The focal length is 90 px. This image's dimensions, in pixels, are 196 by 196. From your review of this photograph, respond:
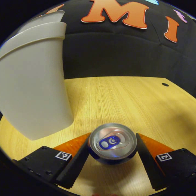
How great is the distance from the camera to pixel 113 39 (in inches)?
15.20

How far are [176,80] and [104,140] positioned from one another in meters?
1.015

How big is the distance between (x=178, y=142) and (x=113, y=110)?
0.876 ft

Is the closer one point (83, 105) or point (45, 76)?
point (45, 76)

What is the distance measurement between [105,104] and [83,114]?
3.98 inches

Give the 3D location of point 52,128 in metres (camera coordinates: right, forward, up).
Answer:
(-0.144, 0.225, -0.099)

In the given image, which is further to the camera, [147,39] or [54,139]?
[147,39]

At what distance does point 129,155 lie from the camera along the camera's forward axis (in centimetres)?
8.8

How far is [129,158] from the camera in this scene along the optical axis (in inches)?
3.52

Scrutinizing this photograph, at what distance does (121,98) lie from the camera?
0.373 m

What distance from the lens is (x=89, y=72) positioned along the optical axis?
549 mm

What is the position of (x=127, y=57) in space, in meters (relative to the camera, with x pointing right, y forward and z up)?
(0.178, 0.484, 0.297)

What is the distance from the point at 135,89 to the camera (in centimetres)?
43.0

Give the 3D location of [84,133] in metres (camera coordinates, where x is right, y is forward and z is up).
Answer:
(-0.044, 0.236, -0.115)

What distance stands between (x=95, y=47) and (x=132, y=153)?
537mm

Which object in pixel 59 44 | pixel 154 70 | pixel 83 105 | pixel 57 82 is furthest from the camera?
pixel 154 70

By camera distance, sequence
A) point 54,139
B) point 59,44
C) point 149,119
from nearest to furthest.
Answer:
point 59,44, point 54,139, point 149,119

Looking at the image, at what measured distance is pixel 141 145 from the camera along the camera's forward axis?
0.327 feet

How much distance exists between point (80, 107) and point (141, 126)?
23.2 centimetres

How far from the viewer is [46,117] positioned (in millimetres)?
200

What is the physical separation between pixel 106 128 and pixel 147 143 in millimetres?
68

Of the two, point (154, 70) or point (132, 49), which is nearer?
point (132, 49)

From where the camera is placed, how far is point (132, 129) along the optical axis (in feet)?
0.761
